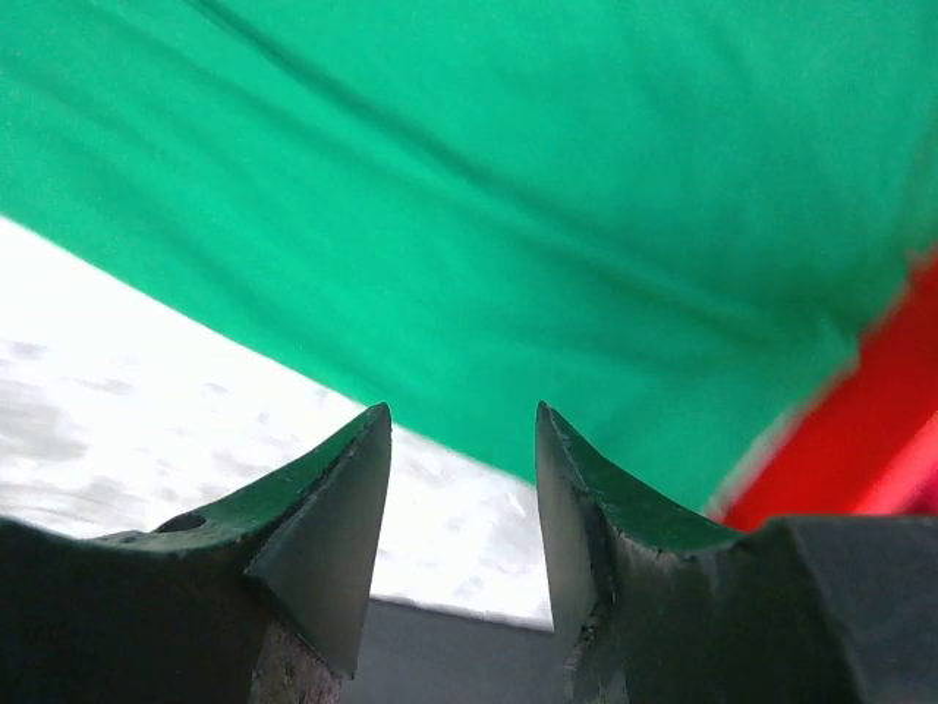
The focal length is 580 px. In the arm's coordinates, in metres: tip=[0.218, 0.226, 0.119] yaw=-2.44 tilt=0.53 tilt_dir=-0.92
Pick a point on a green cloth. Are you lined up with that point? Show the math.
Green cloth: at (639, 216)
Where the gripper would land: (465, 309)
Error right in the image ≈ 0.072 m
Error up in the image ≈ 0.039 m
Image right, in the arm's axes = (cos(yaw), sin(yaw)) = (cos(-2.44), sin(-2.44)) = (-0.764, -0.645)
Image up, in the arm's axes = (-sin(yaw), cos(yaw)) = (0.645, -0.764)
Move = error right × image right + error up × image up = 0.072 × (-0.764, -0.645) + 0.039 × (0.645, -0.764) = (-0.030, -0.076) m
New position = tip + move = (0.218, 0.226) + (-0.030, -0.076) = (0.188, 0.150) m
Distance to move = √((-0.030)² + (-0.076)²) = 0.082 m
Lined up (within 0.02 m)? 0.082 ≥ 0.02, so no
